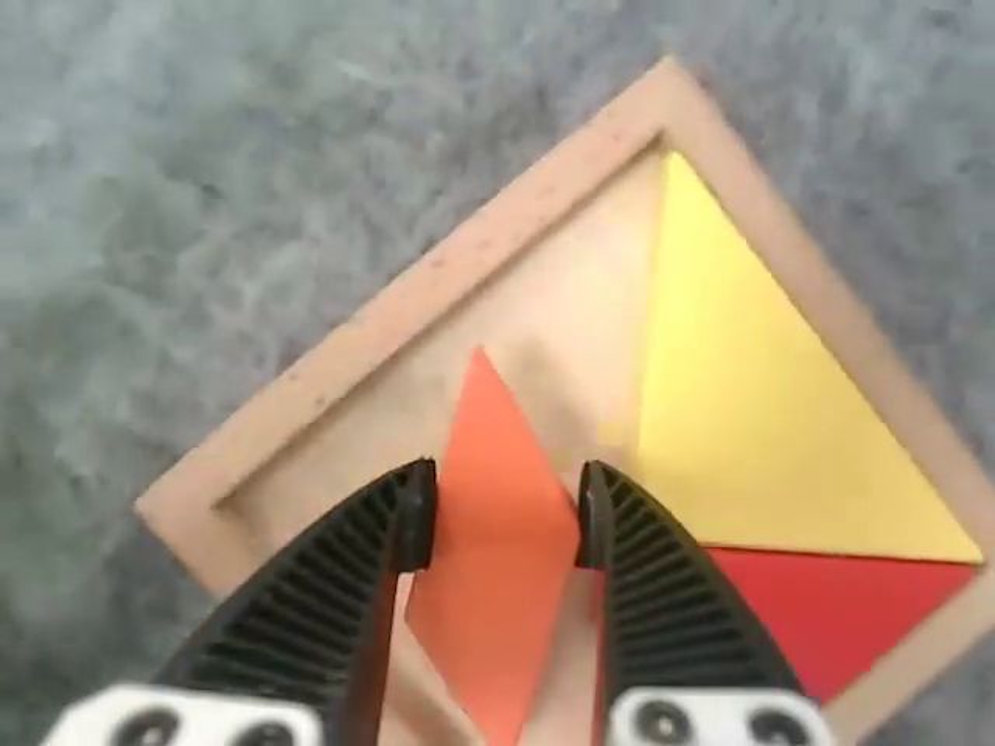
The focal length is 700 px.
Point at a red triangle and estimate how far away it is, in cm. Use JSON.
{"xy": [849, 614], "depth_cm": 13.3}
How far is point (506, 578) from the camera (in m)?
0.120
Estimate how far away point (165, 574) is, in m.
0.134
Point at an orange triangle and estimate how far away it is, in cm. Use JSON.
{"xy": [507, 599], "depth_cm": 12.0}
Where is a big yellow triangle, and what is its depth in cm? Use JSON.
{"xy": [762, 418], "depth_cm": 13.1}
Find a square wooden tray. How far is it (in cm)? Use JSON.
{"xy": [387, 303], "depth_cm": 12.8}
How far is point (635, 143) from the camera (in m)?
0.126
